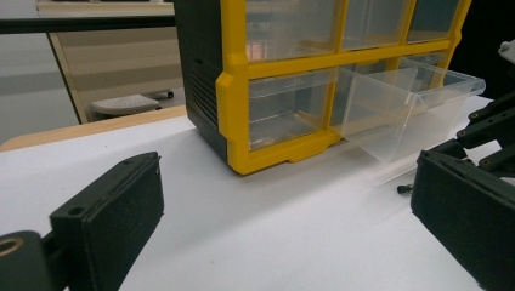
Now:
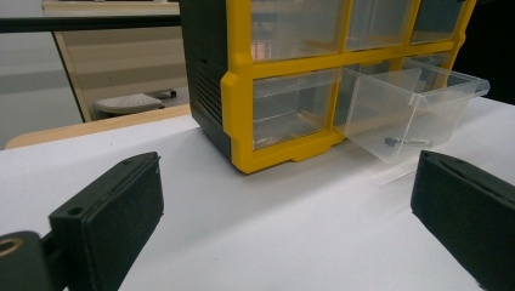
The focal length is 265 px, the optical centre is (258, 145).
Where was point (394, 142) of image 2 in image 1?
[390, 142]
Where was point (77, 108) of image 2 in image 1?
[73, 110]
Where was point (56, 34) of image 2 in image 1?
[51, 35]
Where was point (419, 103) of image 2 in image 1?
[415, 102]
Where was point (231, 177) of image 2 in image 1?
[228, 179]
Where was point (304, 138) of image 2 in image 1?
[301, 139]
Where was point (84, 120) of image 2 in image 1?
[80, 122]
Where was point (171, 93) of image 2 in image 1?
[168, 94]
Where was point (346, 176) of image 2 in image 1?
[343, 176]
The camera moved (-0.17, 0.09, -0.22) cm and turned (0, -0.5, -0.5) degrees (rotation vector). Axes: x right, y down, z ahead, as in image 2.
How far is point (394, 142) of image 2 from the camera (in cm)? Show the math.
In image 1: (390, 142)
Lens distortion: small
Corrected for the turn = (390, 142) rotated by (0, 0.5, 0.5) degrees = (393, 143)
Shift in x = 393 - 394 = -1 px, too small to triangulate
Depth by eye ≈ 26.6 cm
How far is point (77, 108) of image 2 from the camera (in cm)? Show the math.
In image 1: (73, 110)
Lens distortion: small
Corrected for the turn = (73, 110) rotated by (0, 0.5, 0.5) degrees = (77, 109)
Shift in y = 109 - 108 = 1 px, too small to triangulate
Depth by eye ≈ 120.3 cm
